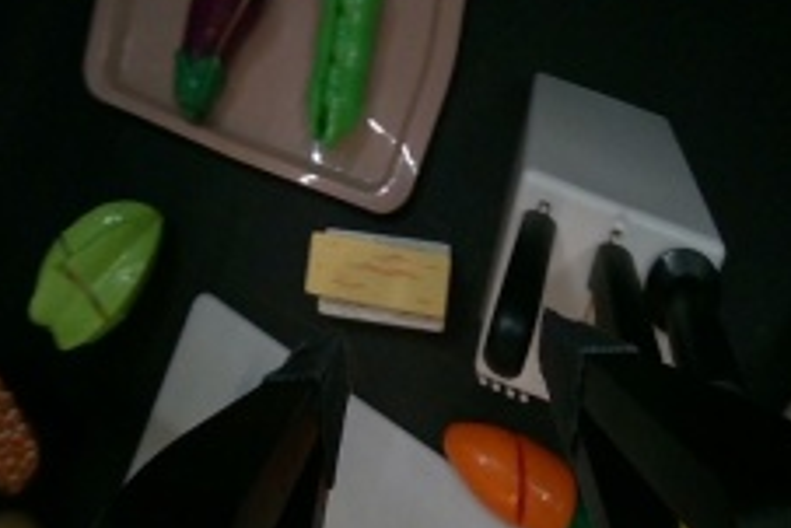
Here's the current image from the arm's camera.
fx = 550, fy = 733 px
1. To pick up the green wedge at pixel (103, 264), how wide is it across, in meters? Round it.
0.05 m
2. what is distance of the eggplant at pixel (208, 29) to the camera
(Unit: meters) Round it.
0.32 m
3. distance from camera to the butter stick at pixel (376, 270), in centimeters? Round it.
30 cm
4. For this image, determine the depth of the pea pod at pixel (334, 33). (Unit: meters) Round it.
0.31 m
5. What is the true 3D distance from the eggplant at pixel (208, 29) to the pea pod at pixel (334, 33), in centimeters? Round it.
7 cm
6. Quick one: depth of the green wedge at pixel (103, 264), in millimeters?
313 mm
